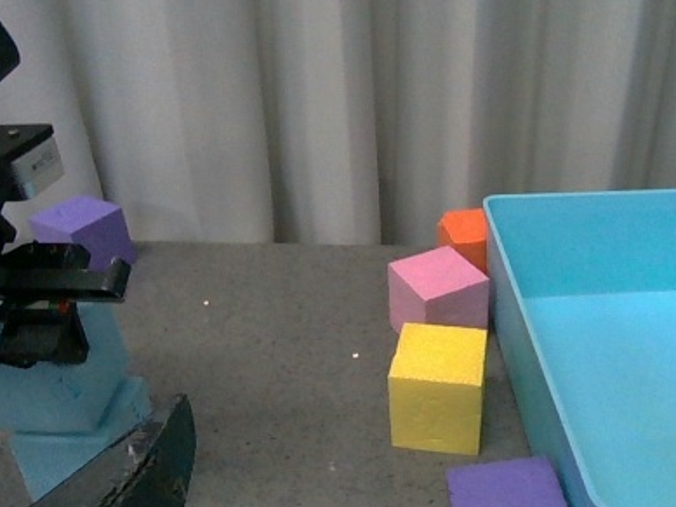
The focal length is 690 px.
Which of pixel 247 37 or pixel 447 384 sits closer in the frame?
pixel 447 384

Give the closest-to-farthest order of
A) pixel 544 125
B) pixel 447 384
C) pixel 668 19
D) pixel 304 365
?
pixel 447 384 < pixel 304 365 < pixel 668 19 < pixel 544 125

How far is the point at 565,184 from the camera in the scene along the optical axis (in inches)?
27.40

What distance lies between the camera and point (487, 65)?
2.080ft

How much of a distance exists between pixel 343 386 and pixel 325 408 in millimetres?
28

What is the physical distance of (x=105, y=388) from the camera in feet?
1.343

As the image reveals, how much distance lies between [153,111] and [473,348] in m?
0.400

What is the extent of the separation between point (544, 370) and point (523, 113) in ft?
1.260

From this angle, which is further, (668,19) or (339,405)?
(668,19)

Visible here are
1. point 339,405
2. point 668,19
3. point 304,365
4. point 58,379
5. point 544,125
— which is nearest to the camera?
point 58,379

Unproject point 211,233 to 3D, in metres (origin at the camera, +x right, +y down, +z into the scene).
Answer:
(-0.130, -0.021, 0.736)

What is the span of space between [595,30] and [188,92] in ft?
1.234

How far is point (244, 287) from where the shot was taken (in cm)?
66.0

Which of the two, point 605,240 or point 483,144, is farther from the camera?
point 483,144

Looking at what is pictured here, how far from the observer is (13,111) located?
679 millimetres

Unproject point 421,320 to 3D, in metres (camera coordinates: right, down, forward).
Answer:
(0.065, 0.051, 0.529)

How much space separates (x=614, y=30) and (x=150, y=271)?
0.490 meters

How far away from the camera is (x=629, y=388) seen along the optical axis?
497 mm

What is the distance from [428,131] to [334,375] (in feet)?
0.918

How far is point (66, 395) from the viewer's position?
15.08 inches

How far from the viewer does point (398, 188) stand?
28.93 inches

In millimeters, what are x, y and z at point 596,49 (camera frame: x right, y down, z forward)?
(238, -188, 616)

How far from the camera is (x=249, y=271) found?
684 millimetres
